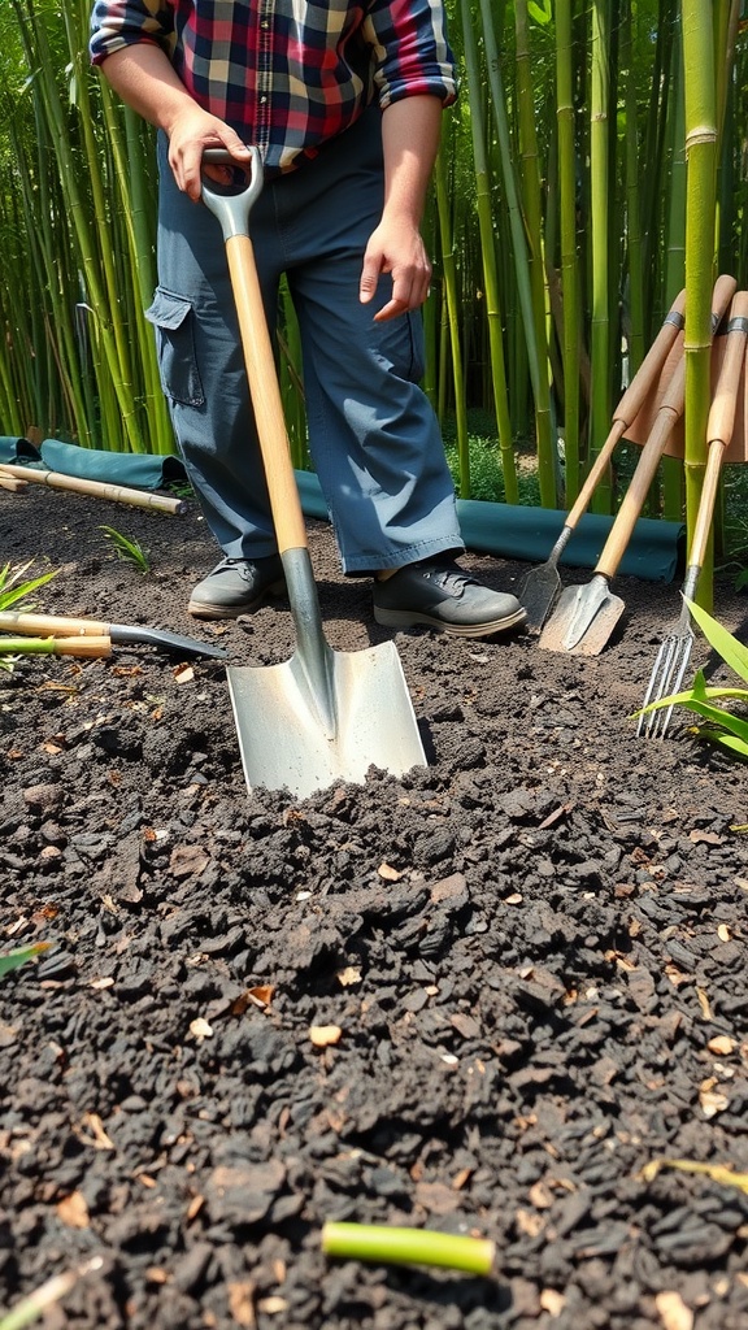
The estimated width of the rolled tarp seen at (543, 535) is 11 cm.
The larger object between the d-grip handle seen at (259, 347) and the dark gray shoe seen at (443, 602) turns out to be the d-grip handle.
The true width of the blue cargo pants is 49 cm.
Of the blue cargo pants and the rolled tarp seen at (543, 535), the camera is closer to the blue cargo pants.
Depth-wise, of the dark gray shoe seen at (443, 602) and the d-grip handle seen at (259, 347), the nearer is the d-grip handle.
